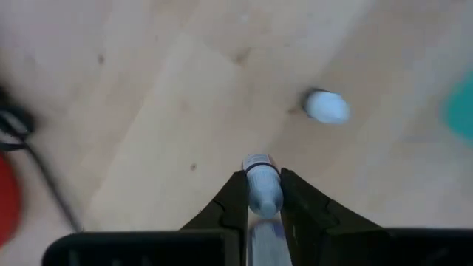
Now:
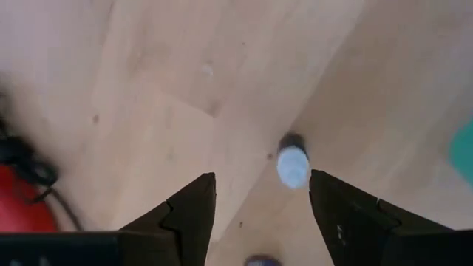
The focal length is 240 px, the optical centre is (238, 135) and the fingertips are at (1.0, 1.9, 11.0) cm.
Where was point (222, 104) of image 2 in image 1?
[249, 56]
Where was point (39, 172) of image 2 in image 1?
[9, 119]
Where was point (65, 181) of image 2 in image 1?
[44, 136]
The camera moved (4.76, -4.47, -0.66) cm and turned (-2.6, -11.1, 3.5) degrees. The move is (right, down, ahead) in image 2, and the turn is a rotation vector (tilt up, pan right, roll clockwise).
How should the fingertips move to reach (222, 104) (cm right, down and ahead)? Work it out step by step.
In image 1: (249, 56)
Lens distortion: small
With the camera's turn undone = (249, 56) rotated by (2.6, 11.1, -3.5) degrees = (292, 39)
Parallax in x = 292 − 222 = 70 px
Pixels from centre = 292 − 238 = 54 px
Depth = (focal length × move right − pixels from centre × move ahead) / parallax = (240 × 4.76 − 54 × (-0.66)) / 70 = (1142.4 − (-35.64)) / 70 = 1178.04 / 70 = 16.8 cm
Right of the camera = (x − centre x) × depth / focal length = (222 − 238) × 16.8 / 240 = -1.1 cm
Down from the camera = (y − centre y) × depth / focal length = (104 − 135) × 16.8 / 240 = -2.2 cm
From the fingertips = (right, down, depth) − fingertips = (-1.1, -2.2, 16.8) − (1.0, 1.9, 11.0) = (-2.1, -4.1, 5.8) cm
Between the fingers? no
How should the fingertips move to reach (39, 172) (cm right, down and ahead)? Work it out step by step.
In image 1: (9, 119)
Lens distortion: small
With the camera's turn undone = (9, 119) rotated by (2.6, 11.1, -3.5) degrees = (84, 122)
Parallax in y = 122 − 172 = -50 px
Pixels from centre = 122 − 135 = -13 px
Depth = (focal length × move down − pixels from centre × move ahead) / parallax = (240 × (-4.47) − (-13) × (-0.66)) / (-50) = (-1072.8 − 8.58) / (-50) = -1081.38 / (-50) = 21.6 cm
Right of the camera ≈ -18.2 cm
Down from the camera ≈ 3.4 cm
From the fingertips = (right, down, depth) − fingertips = (-18.2, 3.4, 21.6) − (1.0, 1.9, 11.0) = (-19.2, 1.5, 10.6) cm
Between the fingers? no
